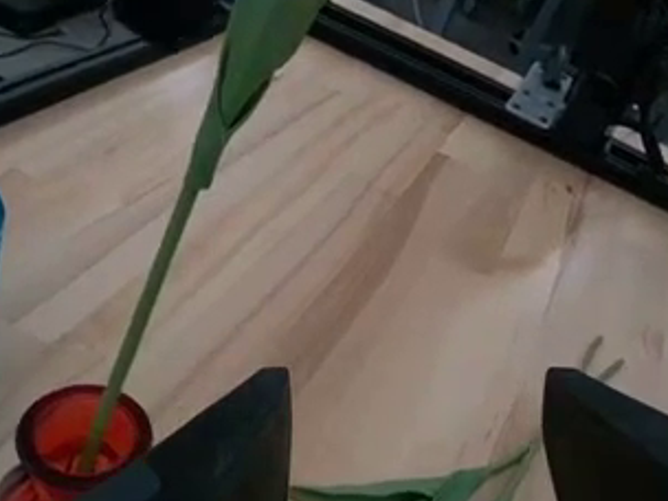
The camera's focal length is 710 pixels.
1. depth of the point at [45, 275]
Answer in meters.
0.402 meters.
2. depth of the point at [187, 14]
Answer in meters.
0.242 meters.
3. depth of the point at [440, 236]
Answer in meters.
0.553 meters.
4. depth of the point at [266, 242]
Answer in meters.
0.483 meters.
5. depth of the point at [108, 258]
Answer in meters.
0.429 meters.
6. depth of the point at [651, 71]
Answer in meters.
0.685 meters.
